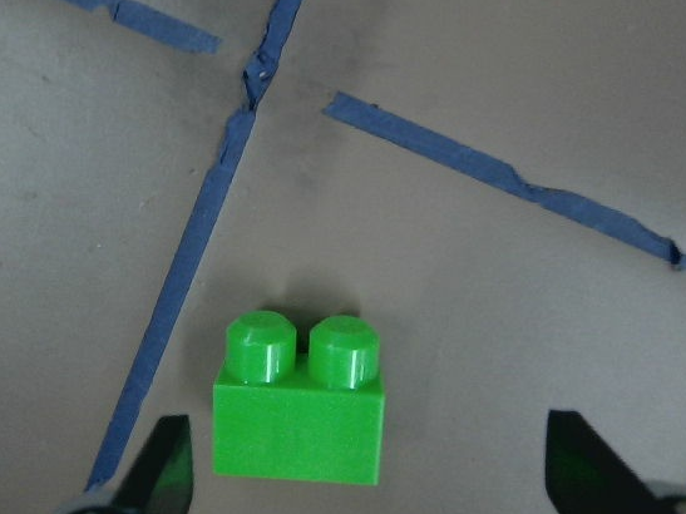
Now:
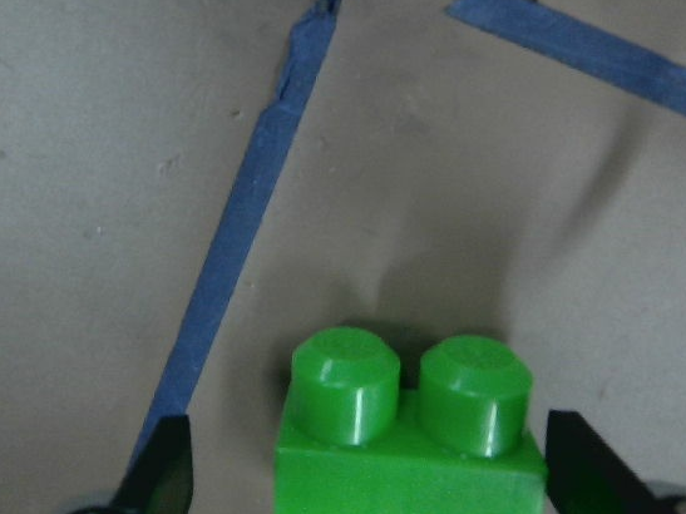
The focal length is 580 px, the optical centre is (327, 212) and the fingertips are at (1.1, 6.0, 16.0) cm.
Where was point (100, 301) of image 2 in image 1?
[98, 294]
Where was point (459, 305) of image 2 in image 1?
[337, 296]
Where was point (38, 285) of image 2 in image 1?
[54, 283]
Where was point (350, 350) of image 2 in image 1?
[264, 323]
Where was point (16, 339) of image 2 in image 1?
[37, 321]
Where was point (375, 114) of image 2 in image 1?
[281, 173]
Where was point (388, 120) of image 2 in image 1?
[289, 177]
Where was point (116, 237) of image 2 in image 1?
[110, 251]
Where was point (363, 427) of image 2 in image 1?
[272, 370]
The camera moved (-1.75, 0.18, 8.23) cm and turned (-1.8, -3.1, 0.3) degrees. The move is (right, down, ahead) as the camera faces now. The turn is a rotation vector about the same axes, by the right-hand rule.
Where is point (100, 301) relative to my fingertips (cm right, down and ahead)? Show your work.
Same point in image 1: (98, 294)
Lens distortion: small
Without the rotation = (98, 294) rotated by (1.8, 3.1, -0.3) degrees = (135, 275)
Disparity in x = 135 − 100 = 35 px
Pixels from centre = 135 − 327 = -192 px
Depth = (focal length × move right − pixels from centre × move ahead) / disparity = (580 × (-1.75) − (-192) × 8.23) / 35 = (-1015 − (-1580.16)) / 35 = 565.16 / 35 = 16.1 cm
Right of the camera = (x − centre x) × depth / focal length = (100 − 327) × 16.1 / 580 = -6.3 cm
Down from the camera = (y − centre y) × depth / focal length = (301 − 212) × 16.1 / 580 = 2.5 cm
Offset = (right, down, depth) − fingertips = (-6.3, 2.5, 16.1) − (1.1, 6.0, 16.0) = (-7.4, -3.5, 0.1) cm
Would the fingertips close on that exact spot? no
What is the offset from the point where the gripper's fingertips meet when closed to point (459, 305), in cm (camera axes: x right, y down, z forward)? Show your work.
Same point in image 1: (337, 296)
Lens distortion: small
Without the rotation = (337, 296) rotated by (1.8, 3.1, -0.3) degrees = (369, 278)
Disparity in x = 369 − 459 = -90 px
Pixels from centre = 369 − 327 = 42 px
Depth = (focal length × move right − pixels from centre × move ahead) / disparity = (580 × (-1.75) − 42 × 8.23) / (-90) = (-1015 − 345.66) / (-90) = -1360.66 / (-90) = 15.1 cm
Right of the camera = (x − centre x) × depth / focal length = (459 − 327) × 15.1 / 580 = 3.4 cm
Down from the camera = (y − centre y) × depth / focal length = (305 − 212) × 15.1 / 580 = 2.4 cm
Offset = (right, down, depth) − fingertips = (3.4, 2.4, 15.1) − (1.1, 6.0, 16.0) = (2.3, -3.6, -0.9) cm
Would the fingertips close on that exact spot? no
